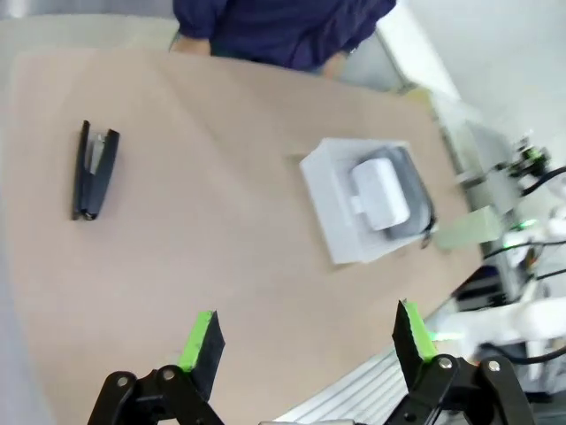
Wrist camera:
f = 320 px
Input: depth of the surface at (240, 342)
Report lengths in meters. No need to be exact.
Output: About 0.41 meters
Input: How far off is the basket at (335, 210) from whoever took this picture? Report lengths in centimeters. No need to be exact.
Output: About 52 centimeters
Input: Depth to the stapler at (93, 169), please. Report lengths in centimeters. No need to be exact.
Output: About 34 centimeters
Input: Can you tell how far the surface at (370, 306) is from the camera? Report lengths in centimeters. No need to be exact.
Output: About 57 centimeters
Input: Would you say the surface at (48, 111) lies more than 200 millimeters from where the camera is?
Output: Yes
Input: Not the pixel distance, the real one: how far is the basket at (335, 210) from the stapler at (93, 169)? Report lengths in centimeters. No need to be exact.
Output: About 37 centimeters
